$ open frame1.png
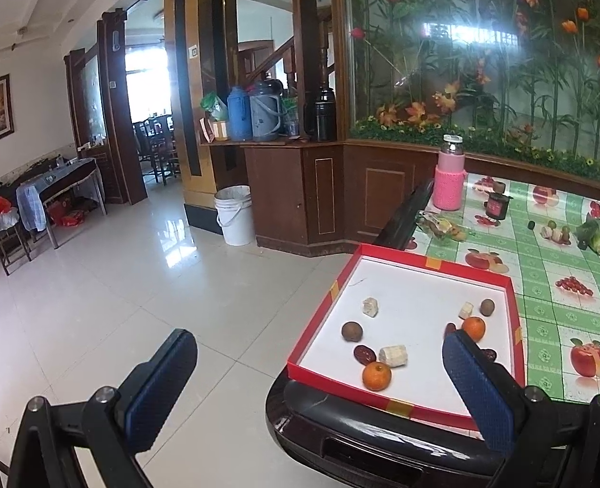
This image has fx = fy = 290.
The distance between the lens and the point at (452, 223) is 0.6 m.
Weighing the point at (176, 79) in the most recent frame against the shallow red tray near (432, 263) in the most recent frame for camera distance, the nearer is the shallow red tray near (432, 263) in the most recent frame.
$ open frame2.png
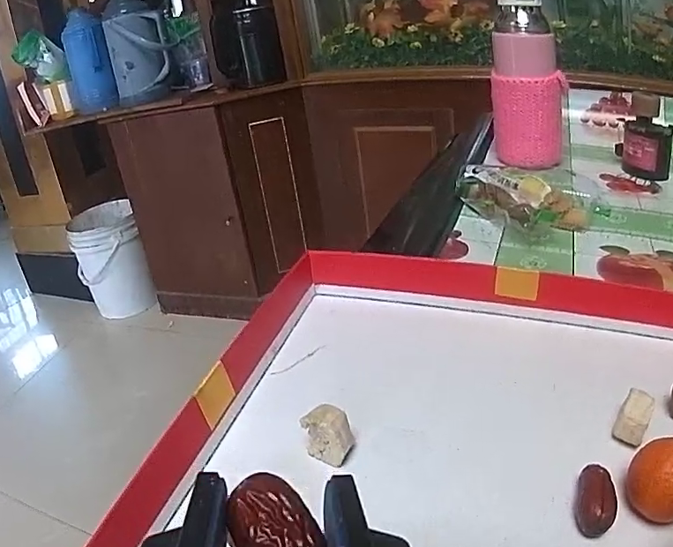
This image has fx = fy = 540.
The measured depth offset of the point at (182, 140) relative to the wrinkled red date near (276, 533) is 1.4 m.
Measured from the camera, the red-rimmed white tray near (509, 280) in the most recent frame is 0.3 m away.
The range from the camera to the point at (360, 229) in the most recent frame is 1.6 m.
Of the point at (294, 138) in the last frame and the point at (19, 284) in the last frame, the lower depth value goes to the point at (294, 138) in the last frame.
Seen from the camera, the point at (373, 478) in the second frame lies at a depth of 0.2 m.
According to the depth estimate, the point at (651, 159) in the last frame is 0.5 m from the camera.
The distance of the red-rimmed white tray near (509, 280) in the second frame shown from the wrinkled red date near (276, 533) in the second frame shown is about 0.2 m.
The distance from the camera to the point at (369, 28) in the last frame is 1.4 m.
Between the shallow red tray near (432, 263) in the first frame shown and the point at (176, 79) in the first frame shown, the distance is 2.2 m.
